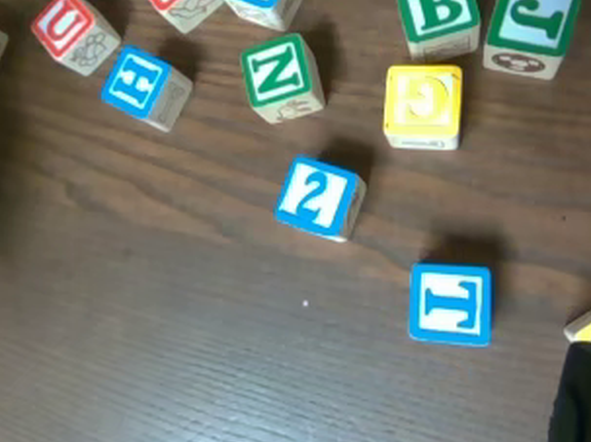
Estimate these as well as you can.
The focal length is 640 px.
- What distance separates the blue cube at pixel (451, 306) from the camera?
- About 10.2 in
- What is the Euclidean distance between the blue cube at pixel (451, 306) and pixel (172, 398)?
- About 5.7 in
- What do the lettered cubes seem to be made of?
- Painted wood
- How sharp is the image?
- Slightly soft and low resolution
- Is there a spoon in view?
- No, there is no spoon in view.
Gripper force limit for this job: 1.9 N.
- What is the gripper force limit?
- The gripper force limit is 1.9 N.
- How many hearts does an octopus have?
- An octopus has three hearts.
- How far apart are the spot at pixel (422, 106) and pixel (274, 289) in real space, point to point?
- About 4.3 in
